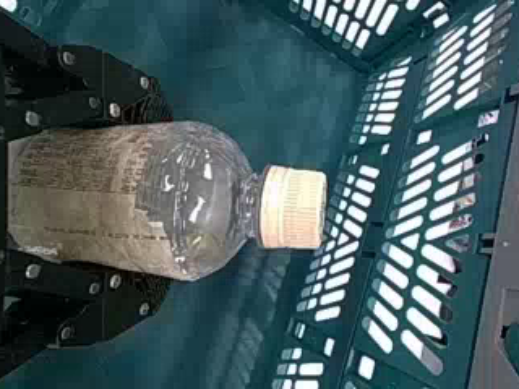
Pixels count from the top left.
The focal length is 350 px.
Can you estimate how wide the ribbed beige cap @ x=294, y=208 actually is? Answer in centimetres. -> Around 2.5 cm.
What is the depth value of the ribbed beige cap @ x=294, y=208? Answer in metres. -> Around 0.136 m.
